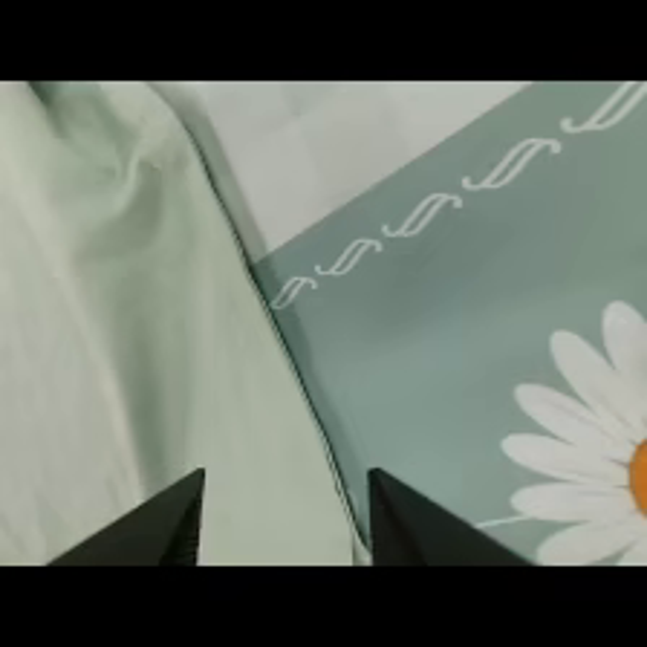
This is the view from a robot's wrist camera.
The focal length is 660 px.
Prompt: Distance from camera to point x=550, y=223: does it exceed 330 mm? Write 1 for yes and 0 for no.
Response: 0

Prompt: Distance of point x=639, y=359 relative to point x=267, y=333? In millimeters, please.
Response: 151 mm

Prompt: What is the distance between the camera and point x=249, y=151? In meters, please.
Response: 0.281 m

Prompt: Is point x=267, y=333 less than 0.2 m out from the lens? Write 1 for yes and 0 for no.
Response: 0

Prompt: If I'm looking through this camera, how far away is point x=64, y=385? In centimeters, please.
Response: 41.0 cm

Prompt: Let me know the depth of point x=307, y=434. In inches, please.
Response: 11.8 in

